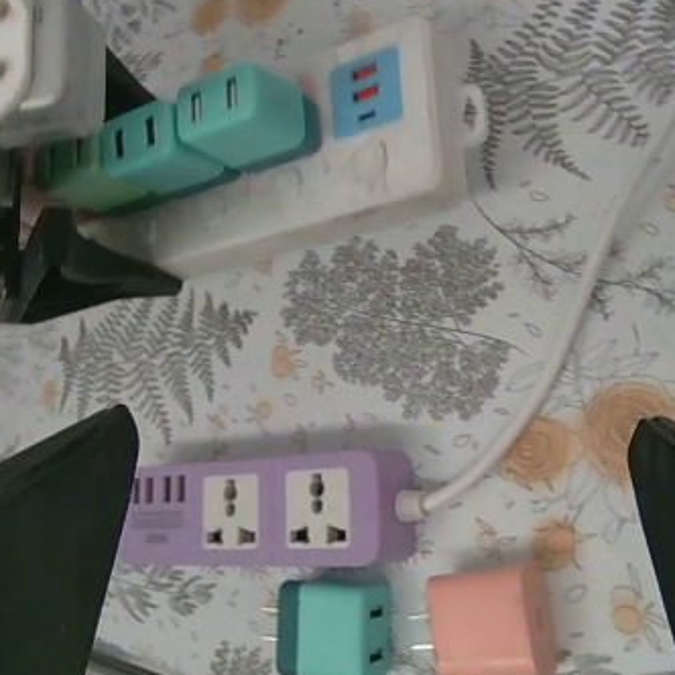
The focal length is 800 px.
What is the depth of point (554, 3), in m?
0.365
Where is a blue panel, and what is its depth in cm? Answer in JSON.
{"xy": [366, 88], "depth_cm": 33.4}
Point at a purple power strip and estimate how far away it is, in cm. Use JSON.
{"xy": [275, 509], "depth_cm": 35.9}
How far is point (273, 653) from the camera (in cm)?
38.1
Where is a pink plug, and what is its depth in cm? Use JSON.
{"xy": [482, 625], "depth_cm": 30.4}
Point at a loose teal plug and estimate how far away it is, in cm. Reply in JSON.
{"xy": [336, 631], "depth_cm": 33.7}
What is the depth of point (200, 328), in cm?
44.3
